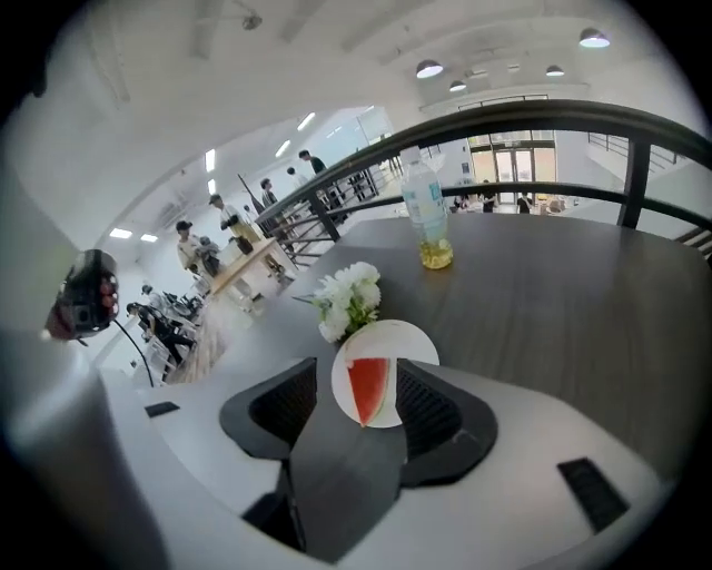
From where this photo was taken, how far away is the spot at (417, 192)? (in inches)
About 8.7in from the camera.
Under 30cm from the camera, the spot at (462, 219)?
no
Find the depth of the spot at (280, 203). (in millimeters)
I'd estimate 1238mm.
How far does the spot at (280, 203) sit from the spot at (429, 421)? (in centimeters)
150.6cm or so.
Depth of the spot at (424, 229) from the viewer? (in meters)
Estimated at 0.262m.
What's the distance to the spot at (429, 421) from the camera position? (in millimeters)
Approximately 60mm.
